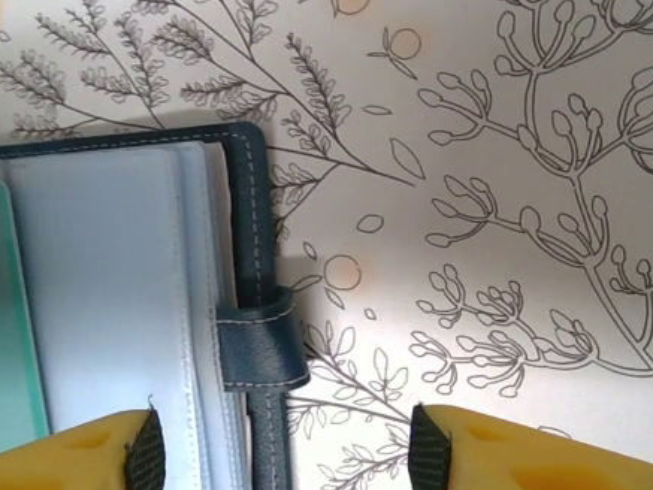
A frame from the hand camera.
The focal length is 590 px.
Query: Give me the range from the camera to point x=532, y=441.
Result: 80 millimeters
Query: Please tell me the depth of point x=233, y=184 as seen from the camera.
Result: 142 millimeters
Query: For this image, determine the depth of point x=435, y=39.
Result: 129 millimeters
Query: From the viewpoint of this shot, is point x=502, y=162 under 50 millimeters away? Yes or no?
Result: no
